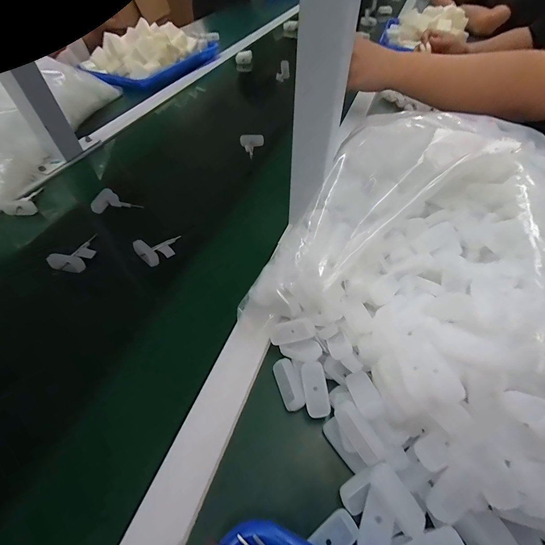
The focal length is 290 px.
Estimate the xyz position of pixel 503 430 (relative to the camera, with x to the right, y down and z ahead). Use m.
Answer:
(0.157, 0.107, 0.197)

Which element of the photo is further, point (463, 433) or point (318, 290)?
point (318, 290)

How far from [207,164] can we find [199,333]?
0.563 meters

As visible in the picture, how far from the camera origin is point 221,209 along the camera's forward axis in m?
0.913

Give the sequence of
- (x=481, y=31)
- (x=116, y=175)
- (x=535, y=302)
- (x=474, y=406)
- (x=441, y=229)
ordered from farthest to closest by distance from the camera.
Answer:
(x=481, y=31) → (x=116, y=175) → (x=441, y=229) → (x=535, y=302) → (x=474, y=406)

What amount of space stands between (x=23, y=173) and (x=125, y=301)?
242mm

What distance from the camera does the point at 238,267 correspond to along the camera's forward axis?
0.654 m

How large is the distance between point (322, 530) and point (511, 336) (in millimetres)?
192

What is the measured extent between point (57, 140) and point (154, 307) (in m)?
0.313

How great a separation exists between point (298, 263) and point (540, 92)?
19.45 inches

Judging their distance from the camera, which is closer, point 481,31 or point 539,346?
point 539,346

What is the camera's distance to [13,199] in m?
0.415

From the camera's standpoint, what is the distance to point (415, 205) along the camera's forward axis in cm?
34.0

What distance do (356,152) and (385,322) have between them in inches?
8.46

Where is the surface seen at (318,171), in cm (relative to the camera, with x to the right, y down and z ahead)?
(5.1, -11.1, 32.0)

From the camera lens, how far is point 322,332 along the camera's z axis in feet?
0.873

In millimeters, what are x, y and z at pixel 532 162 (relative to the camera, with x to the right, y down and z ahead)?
(269, -114, 300)

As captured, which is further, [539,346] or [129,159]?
[129,159]

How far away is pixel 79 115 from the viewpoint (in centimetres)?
53.0

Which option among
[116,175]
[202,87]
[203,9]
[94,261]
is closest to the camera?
[94,261]

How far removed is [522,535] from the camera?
0.621 feet

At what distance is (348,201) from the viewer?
35.8cm

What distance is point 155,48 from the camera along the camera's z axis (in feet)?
2.272
